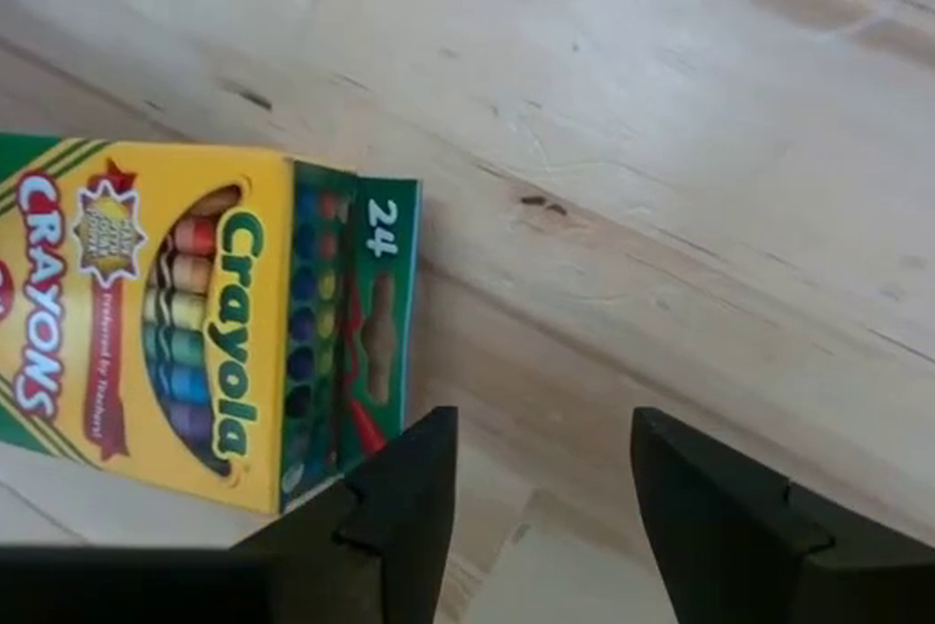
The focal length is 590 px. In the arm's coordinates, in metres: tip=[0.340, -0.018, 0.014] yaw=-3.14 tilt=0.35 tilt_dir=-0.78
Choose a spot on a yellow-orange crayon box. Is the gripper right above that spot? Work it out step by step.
Yellow-orange crayon box: pixel (176, 316)
Where the gripper would land: (566, 395)
Error right in the picture ≈ -0.074 m
Error up in the picture ≈ 0.019 m
Picture right, in the arm's axes = (cos(yaw), sin(yaw)) = (cos(-3.14), sin(-3.14)) = (-1.000, -0.002)
Picture up, in the arm's axes = (-sin(yaw), cos(yaw)) = (0.002, -1.000)
Move = error right · picture right + error up · picture up = -0.074 · (-1.000, -0.002) + 0.019 · (0.002, -1.000) = (0.074, -0.019) m
Target = tip + move = (0.340, -0.018) + (0.074, -0.019) = (0.414, -0.037) m
Distance to move = √(0.074² + (-0.019)²) = 0.076 m
Lined up (within 0.02 m)? 0.076 ≥ 0.02, so no
